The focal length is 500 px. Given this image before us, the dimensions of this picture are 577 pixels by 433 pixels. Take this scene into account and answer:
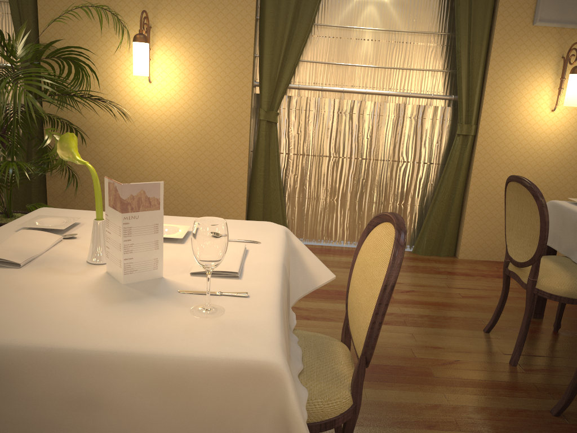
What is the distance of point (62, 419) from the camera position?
104 centimetres

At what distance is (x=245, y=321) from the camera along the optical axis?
1.18 meters

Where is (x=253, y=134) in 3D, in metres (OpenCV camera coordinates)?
(-0.30, -0.69, 4.20)

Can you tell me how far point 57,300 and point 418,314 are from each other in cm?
237

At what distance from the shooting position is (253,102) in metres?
4.13

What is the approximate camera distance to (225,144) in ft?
13.3

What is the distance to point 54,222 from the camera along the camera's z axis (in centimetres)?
182

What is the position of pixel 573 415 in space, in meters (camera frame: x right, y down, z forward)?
(1.25, 0.87, 2.18)

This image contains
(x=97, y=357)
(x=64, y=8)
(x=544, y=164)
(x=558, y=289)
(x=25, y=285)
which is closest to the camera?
(x=97, y=357)

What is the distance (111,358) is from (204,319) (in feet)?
0.75

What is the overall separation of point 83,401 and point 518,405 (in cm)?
194

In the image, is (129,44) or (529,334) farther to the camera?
(129,44)

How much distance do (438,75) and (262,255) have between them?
310cm

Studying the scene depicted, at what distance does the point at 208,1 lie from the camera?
3.78 m

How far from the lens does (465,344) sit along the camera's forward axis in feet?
9.08

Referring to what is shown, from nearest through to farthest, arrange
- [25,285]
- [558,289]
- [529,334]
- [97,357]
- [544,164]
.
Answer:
[97,357], [25,285], [558,289], [529,334], [544,164]

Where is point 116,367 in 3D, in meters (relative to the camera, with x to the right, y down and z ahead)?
(-0.35, 0.31, 1.02)

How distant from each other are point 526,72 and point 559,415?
274cm

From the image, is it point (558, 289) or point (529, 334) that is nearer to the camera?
point (558, 289)

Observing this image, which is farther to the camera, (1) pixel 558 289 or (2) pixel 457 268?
(2) pixel 457 268

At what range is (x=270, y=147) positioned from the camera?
13.4 ft

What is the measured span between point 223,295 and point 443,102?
135 inches

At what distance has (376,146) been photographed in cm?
423
